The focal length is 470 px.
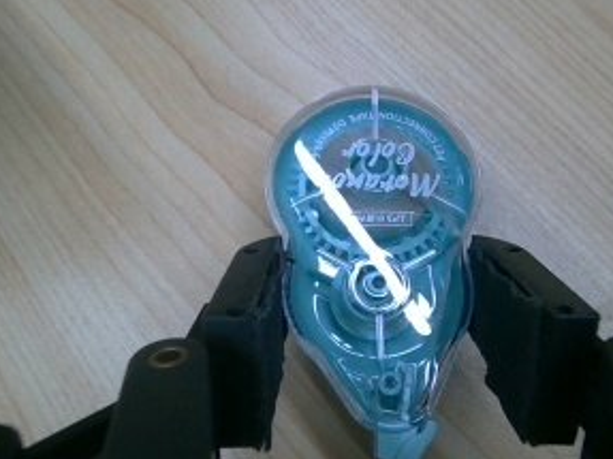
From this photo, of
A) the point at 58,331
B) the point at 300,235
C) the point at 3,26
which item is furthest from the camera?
the point at 3,26

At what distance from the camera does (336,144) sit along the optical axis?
98 mm

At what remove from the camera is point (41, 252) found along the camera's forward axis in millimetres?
131

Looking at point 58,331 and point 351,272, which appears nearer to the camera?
point 351,272

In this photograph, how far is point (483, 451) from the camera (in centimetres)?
11.1

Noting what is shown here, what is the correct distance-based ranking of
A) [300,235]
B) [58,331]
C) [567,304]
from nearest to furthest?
1. [567,304]
2. [300,235]
3. [58,331]

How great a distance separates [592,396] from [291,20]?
0.425ft

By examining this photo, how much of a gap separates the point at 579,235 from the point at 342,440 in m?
0.085

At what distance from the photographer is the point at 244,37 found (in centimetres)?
14.5

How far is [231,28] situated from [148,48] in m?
0.026

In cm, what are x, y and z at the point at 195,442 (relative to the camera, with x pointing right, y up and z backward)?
(-1.2, -2.4, -5.1)

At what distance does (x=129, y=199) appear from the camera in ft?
0.438

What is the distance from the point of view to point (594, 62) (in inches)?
5.38

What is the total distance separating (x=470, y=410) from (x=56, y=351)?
108mm

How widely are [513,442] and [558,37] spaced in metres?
0.119

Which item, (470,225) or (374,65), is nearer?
(470,225)

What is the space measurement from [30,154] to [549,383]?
0.143 metres

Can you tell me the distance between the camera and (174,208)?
0.433ft

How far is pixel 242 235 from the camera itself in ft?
0.423

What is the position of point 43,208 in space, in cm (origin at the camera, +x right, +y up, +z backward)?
(-7.3, 0.6, -13.4)

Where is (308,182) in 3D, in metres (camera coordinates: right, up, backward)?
(0.001, 0.010, -0.095)

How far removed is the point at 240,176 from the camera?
13.3cm
